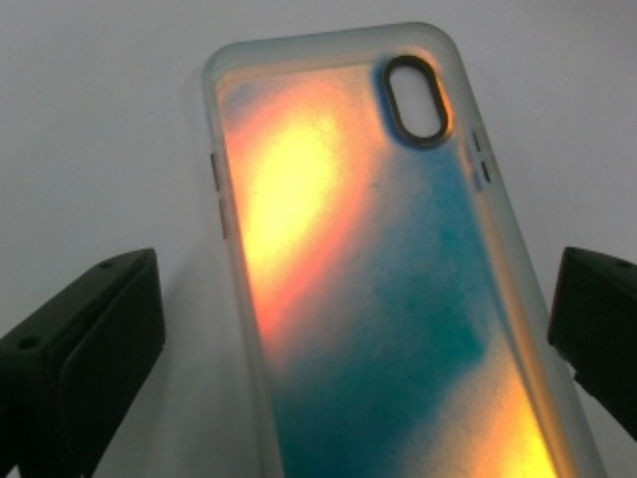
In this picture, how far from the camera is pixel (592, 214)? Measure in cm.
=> 12.7 centimeters
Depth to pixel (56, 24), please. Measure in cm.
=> 12.6 centimeters
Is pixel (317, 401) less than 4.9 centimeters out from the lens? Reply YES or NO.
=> NO
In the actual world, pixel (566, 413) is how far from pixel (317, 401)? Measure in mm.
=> 61 millimeters
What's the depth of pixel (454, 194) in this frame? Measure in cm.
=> 12.4 centimeters
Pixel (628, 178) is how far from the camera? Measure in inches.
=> 5.2 inches
